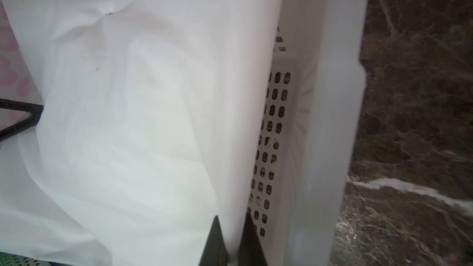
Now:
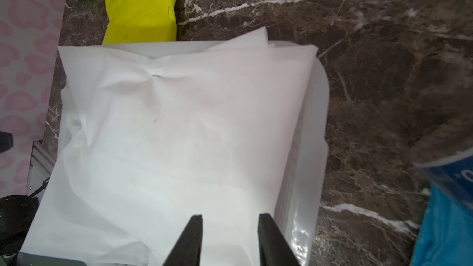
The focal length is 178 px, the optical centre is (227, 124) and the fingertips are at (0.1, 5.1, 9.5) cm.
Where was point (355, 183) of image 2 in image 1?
[401, 150]
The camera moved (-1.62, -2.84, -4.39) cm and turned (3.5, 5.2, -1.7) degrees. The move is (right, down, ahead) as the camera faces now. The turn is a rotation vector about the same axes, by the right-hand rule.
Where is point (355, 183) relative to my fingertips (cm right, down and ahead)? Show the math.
Same point in image 1: (401, 150)
Lens distortion: small, but non-square pixels can throw off triangulation
Depth by eye ≈ 19.5 cm
Right of the camera ≈ 14.1 cm
Down from the camera ≈ 6.1 cm
Offset = (right, down, depth) − fingertips = (14.1, 6.1, 19.5) − (0.1, 5.1, 9.5) = (14.0, 1.0, 10.0) cm
Between the fingers? no
